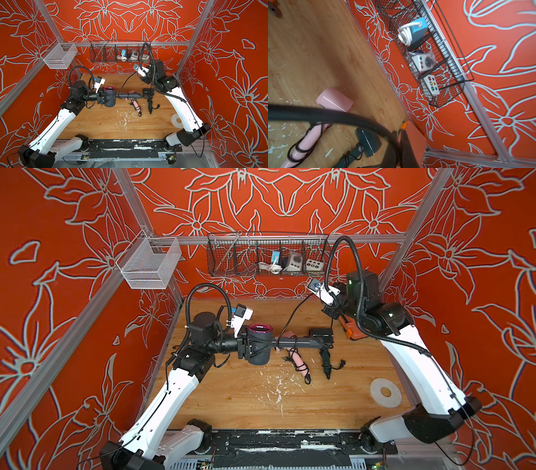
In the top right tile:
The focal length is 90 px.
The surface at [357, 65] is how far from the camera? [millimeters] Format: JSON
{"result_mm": 532}
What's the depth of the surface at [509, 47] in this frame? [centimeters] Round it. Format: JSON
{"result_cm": 32}
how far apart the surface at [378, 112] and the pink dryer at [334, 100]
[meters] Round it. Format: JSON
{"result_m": 0.23}
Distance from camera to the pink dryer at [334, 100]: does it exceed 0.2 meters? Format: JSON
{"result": true}
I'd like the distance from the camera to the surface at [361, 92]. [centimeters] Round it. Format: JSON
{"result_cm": 50}
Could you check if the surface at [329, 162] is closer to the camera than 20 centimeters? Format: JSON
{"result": false}
